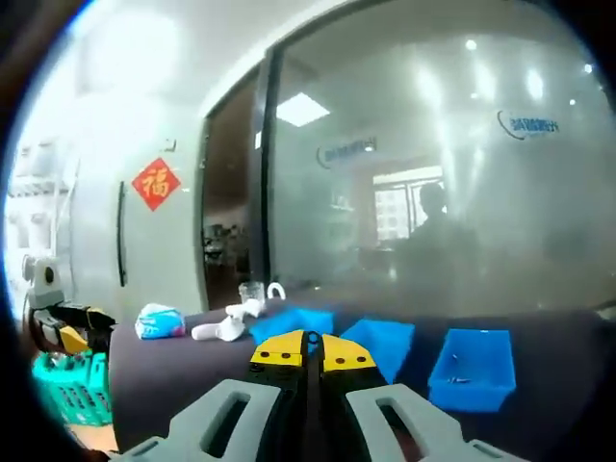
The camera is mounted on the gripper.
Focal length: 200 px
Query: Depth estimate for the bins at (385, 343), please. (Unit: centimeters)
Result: Its depth is about 36.2 centimeters.
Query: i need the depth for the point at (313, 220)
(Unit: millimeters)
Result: Around 746 millimeters.
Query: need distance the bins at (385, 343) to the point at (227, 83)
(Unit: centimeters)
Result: The distance is about 197.5 centimeters.
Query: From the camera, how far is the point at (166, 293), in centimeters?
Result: Roughly 126.9 centimeters from the viewpoint.
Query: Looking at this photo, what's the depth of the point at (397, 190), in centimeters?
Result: The point at (397, 190) sits about 53.9 centimeters away.
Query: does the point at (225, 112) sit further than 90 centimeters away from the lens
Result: Yes.
